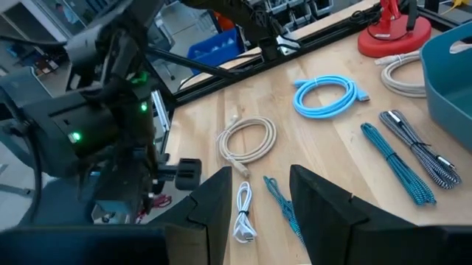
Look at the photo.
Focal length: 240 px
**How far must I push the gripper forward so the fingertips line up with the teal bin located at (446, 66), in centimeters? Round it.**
29cm from the fingertips.

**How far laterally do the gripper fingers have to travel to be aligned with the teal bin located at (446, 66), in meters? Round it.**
Should be 0.32m to the right.

